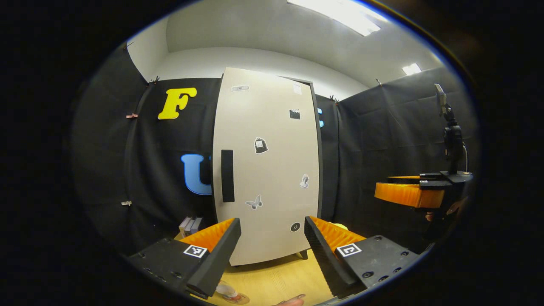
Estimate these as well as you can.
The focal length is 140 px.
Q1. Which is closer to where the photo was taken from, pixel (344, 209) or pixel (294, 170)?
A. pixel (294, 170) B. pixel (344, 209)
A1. A. pixel (294, 170)

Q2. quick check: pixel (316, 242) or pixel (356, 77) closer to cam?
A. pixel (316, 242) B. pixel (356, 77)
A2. A. pixel (316, 242)

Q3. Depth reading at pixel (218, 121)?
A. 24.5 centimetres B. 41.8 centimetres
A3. B. 41.8 centimetres

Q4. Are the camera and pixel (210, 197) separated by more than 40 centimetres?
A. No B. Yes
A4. B. Yes

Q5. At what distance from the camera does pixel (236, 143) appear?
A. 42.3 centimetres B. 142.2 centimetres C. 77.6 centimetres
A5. A. 42.3 centimetres

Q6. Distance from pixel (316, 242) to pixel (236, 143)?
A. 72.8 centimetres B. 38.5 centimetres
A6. B. 38.5 centimetres

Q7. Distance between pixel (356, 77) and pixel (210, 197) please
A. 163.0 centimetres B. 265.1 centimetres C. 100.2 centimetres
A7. B. 265.1 centimetres

